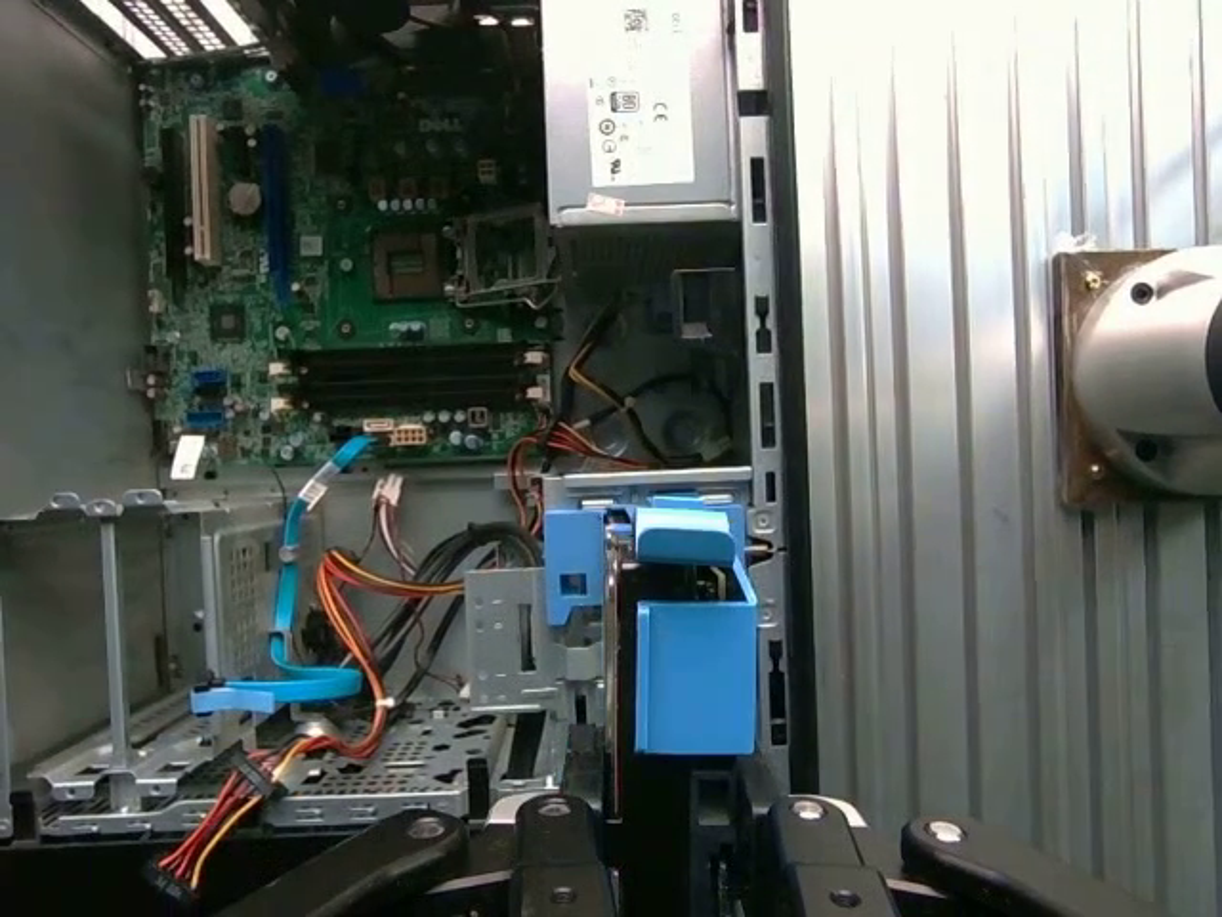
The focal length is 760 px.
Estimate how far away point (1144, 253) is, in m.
0.466
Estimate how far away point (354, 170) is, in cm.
45.2
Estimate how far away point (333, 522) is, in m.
0.463
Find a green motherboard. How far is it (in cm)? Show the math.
Location: (350, 256)
Opposite edges: (149, 266), (548, 258)
Size in pixels = sqrt((548 - 149)^2 + (266 - 258)^2) = 399 px
Physical size ≈ 24.4 cm
Depth = focal length * physical size / size in pixels = 760 * 24.4 / 399 = 46.5 cm
